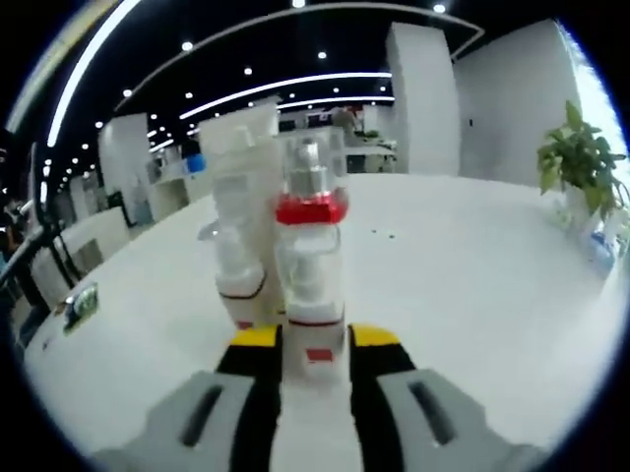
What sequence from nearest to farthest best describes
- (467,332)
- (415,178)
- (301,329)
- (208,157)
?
(301,329)
(208,157)
(467,332)
(415,178)

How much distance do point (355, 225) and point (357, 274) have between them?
14.8cm

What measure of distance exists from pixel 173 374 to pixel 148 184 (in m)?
3.956

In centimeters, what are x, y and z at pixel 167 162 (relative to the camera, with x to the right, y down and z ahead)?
(-376.6, -183.6, 404.4)

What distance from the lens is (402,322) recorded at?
0.170m

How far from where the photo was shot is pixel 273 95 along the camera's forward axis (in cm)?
466.7

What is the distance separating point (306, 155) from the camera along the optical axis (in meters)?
0.100

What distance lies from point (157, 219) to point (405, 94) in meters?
4.183

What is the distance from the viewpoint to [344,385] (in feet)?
0.402

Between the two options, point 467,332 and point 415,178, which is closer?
point 467,332

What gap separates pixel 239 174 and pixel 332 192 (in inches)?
2.26

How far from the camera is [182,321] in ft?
0.620

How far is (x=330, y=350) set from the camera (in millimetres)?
100

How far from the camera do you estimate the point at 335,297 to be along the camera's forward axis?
94 millimetres

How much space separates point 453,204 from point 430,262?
0.295 m

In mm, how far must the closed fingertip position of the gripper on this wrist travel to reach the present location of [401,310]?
96

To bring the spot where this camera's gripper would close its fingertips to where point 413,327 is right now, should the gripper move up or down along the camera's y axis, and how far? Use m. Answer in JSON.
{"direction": "down", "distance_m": 0.031}

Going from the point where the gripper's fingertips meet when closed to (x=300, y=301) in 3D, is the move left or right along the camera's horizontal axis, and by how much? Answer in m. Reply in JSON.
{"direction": "left", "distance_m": 0.018}

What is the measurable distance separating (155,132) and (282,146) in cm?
606.3

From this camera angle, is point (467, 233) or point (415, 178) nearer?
point (467, 233)

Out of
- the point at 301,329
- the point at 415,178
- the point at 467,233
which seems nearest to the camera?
the point at 301,329

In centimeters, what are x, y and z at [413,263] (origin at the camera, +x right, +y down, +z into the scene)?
(13.1, 3.8, 25.1)

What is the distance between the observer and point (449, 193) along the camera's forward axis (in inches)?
20.60

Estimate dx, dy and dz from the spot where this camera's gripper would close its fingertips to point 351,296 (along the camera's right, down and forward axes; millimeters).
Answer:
(28, 12, 86)

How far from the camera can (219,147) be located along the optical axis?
11.2 cm

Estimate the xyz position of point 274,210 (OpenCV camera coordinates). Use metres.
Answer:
(-0.025, -0.014, 0.124)

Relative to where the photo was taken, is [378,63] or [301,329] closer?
[301,329]
